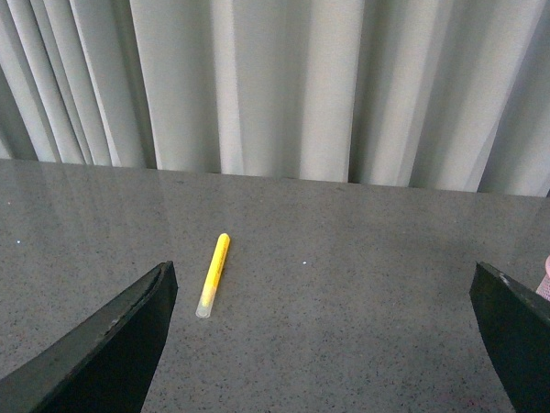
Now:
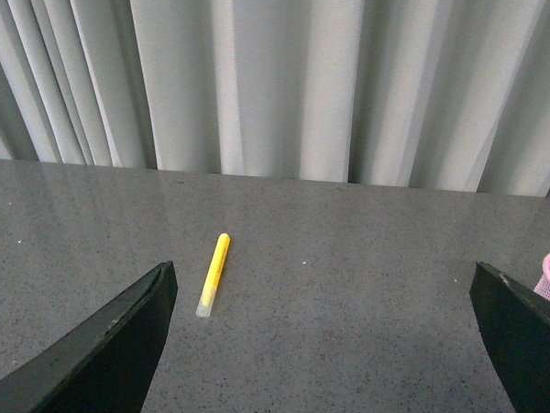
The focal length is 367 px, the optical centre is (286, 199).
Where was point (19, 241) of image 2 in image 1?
[18, 241]
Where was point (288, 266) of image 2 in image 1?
[288, 266]
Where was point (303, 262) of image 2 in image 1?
[304, 263]
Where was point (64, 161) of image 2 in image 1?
[63, 160]
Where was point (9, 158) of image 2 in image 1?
[8, 157]
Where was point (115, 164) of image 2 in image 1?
[114, 164]
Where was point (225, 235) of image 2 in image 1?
[224, 235]
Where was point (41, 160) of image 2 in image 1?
[40, 159]
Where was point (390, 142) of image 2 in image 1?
[391, 142]
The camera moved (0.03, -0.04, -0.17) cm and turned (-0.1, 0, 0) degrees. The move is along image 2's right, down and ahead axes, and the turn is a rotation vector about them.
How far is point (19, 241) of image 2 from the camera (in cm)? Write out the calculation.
In image 1: (18, 241)
Lens distortion: small
With the camera's turn undone = (18, 241) rotated by (0.1, 0, 0) degrees = (18, 240)
Shift in x = 18 - 19 = -1 px, too small to triangulate
Depth by eye ≈ 50.0 cm
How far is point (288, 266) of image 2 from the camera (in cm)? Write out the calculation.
In image 1: (288, 266)
Lens distortion: small
With the camera's turn undone = (288, 266) rotated by (0.1, 0, 0) degrees = (288, 265)
Shift in y = 265 - 266 = -1 px, too small to triangulate
Depth by eye ≈ 47.7 cm
